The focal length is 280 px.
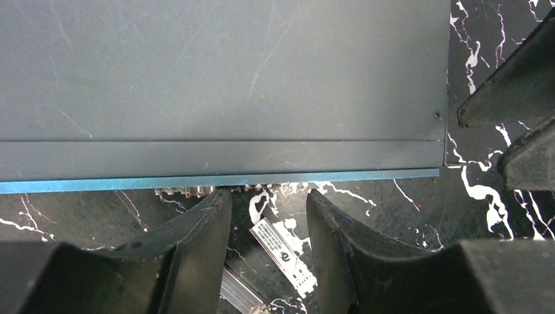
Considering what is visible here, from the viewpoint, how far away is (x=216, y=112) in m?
0.13

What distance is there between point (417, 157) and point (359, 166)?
36mm

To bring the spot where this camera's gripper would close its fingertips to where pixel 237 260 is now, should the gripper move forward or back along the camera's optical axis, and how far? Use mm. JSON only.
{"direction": "forward", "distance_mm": 31}

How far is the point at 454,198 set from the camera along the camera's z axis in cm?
22.2

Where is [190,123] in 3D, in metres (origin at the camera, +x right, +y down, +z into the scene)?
(-0.036, -0.016, 0.126)

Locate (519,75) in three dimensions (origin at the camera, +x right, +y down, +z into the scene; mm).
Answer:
(137, -47, 155)

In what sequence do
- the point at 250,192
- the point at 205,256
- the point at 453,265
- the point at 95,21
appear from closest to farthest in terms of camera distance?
the point at 453,265
the point at 205,256
the point at 95,21
the point at 250,192

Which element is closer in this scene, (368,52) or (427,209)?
(368,52)

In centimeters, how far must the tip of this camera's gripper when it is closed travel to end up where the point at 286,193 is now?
3.8

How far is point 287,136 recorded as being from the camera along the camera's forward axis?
0.14 meters

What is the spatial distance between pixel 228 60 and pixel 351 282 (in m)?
0.10

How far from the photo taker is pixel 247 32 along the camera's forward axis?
0.423 feet

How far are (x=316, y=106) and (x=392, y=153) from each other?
51mm

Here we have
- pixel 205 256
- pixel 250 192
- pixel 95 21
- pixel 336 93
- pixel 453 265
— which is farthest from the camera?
pixel 250 192

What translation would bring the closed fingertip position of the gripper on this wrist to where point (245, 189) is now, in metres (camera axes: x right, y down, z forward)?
(-0.015, 0.001, 0.029)

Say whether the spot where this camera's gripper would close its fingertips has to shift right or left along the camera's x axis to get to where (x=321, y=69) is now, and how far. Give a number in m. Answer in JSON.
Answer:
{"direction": "right", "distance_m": 0.027}

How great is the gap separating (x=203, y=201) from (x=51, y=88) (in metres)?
0.07

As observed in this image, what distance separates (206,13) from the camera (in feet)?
0.41

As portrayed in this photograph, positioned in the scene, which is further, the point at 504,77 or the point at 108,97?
the point at 504,77

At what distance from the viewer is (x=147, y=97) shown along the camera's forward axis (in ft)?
0.40

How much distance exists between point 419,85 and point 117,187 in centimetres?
16.0

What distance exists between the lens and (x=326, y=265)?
0.10 m

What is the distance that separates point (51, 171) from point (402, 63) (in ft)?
0.57

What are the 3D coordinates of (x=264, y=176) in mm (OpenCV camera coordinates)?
(-4, 8, 136)

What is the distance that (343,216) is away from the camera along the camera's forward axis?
0.10 metres

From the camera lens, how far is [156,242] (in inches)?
3.00

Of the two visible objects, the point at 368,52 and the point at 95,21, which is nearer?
the point at 95,21
